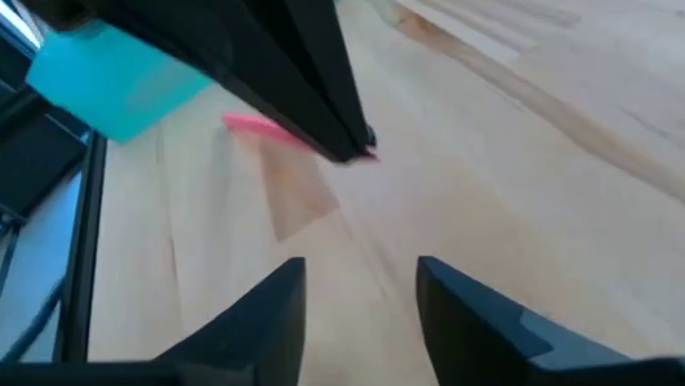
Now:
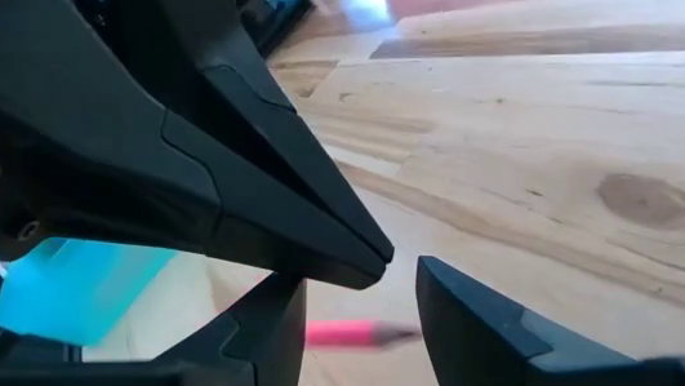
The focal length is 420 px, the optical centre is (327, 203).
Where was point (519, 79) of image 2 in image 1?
out of view
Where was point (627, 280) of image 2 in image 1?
out of view
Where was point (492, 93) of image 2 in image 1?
[670, 0]
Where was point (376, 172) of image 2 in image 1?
[486, 53]
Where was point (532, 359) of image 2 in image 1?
on the gripper
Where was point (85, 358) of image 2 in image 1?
[109, 151]
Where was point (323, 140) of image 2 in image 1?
[425, 1]
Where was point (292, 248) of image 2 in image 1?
moved
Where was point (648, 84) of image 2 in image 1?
out of view
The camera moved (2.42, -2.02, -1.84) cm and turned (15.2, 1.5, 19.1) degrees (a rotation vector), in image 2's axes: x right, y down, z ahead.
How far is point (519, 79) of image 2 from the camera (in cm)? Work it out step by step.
Same point in image 1: out of view, so can't triangulate
Depth by eye ≈ 20.5 cm
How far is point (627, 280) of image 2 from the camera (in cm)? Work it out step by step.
Same point in image 1: out of view, so can't triangulate
Depth by eye ≈ 12.1 cm
